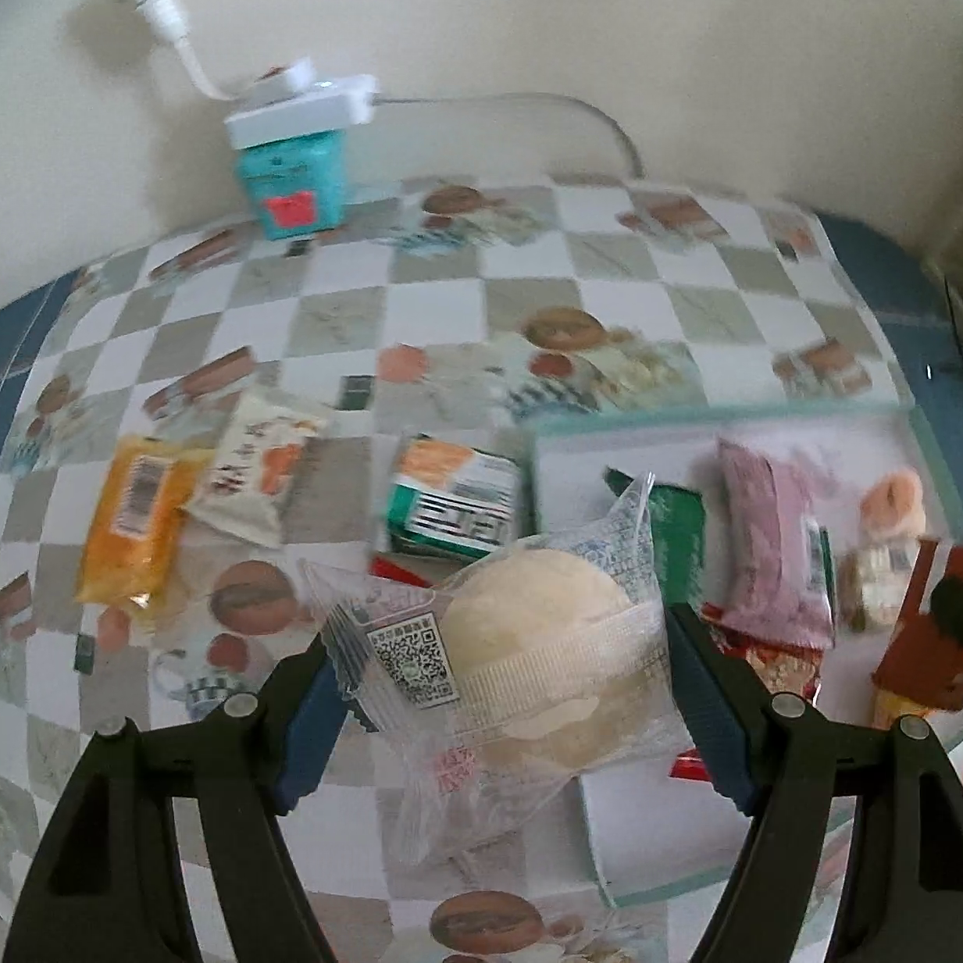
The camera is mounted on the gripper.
Prompt: If the orange packet @ (131, 538) and the green packet @ (453, 495) are sorted by x with reverse=True, which ends up last, the orange packet @ (131, 538) or the green packet @ (453, 495)? Format: JSON
Response: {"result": "the orange packet"}

Prompt: Suppose a robot labels objects in order along a horizontal pass, and the green packet @ (453, 495) gets a later label than the orange packet @ (131, 538). Did it start at the left or right? Format: JSON
Response: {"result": "left"}

